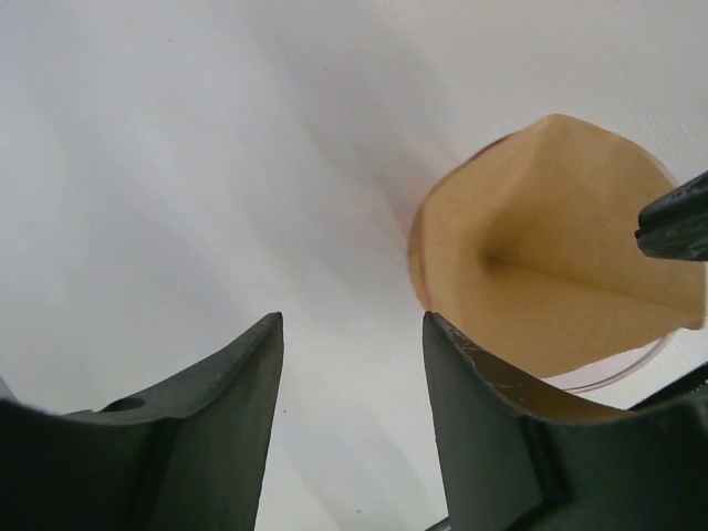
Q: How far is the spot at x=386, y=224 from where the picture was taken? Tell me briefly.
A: The distance between the lens and the spot at x=386, y=224 is 39.4 centimetres.
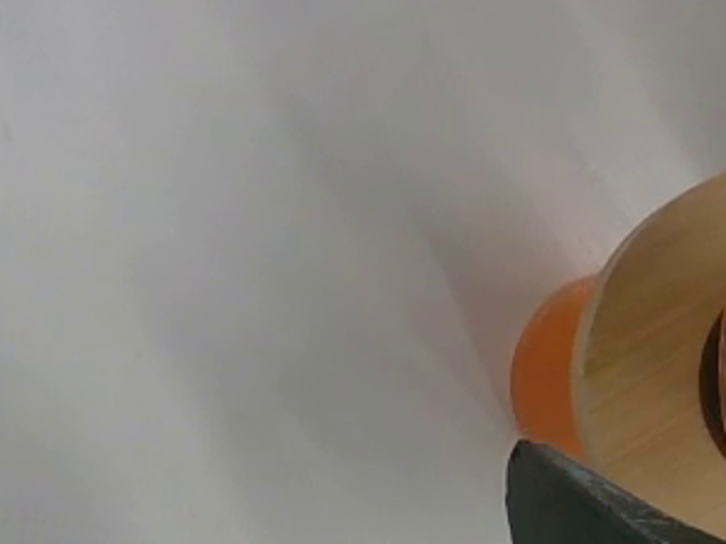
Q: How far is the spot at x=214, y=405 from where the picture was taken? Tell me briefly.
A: The distance between the lens and the spot at x=214, y=405 is 37.8 centimetres.
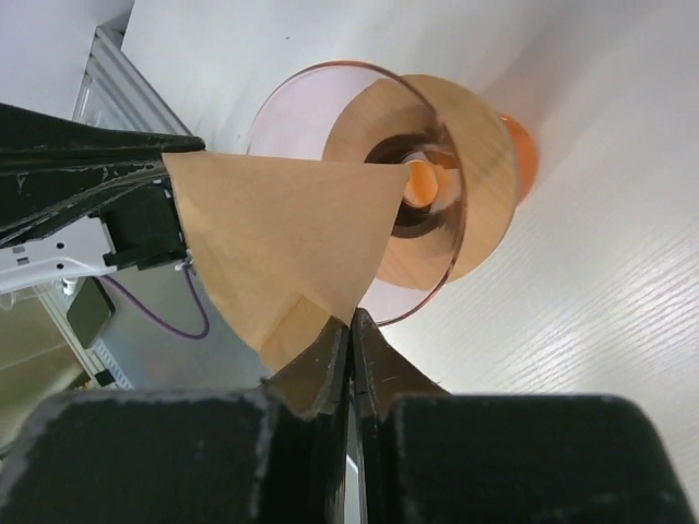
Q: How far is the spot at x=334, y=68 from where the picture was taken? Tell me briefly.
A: The distance between the lens and the spot at x=334, y=68 is 18.1 centimetres.
